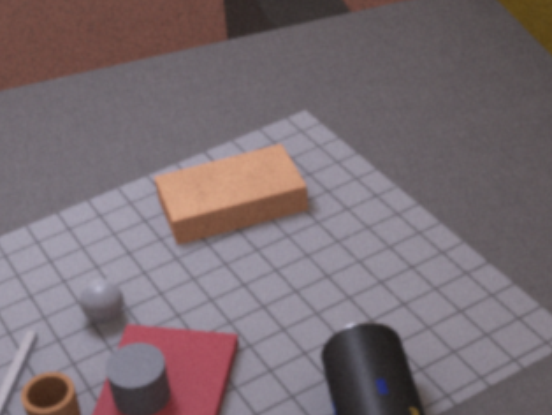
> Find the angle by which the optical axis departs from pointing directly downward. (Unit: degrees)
Approx. 51 degrees
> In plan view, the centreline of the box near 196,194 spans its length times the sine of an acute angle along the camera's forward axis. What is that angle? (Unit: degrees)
Approx. 19 degrees
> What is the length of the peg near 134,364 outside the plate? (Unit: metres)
Approx. 0.04 metres
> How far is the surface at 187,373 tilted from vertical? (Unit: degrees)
Approx. 90 degrees
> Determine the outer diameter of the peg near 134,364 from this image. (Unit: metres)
Approx. 0.05 metres
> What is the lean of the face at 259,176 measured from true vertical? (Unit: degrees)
Approx. 90 degrees
